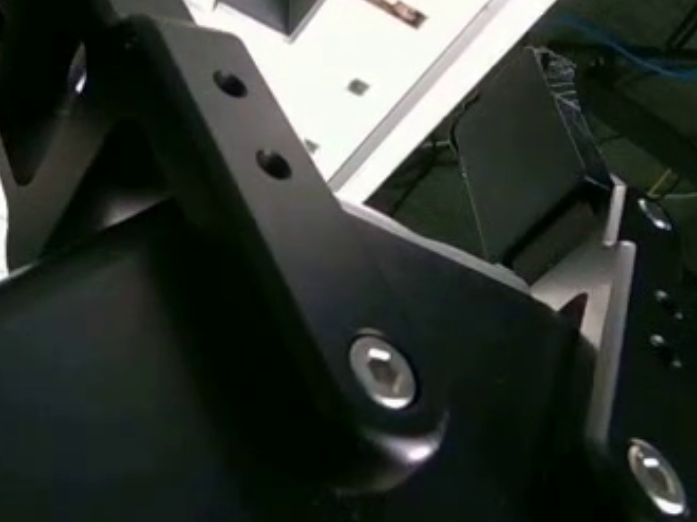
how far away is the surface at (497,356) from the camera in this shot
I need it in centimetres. Its depth is about 9 cm.
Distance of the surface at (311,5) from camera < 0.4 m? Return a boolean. True
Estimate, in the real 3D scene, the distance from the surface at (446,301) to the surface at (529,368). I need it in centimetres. 1 cm or so.
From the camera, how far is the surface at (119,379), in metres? Estimated at 0.07 m.
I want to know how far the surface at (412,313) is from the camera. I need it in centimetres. About 9 cm.
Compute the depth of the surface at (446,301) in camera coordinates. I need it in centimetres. It's roughly 10 cm from the lens.
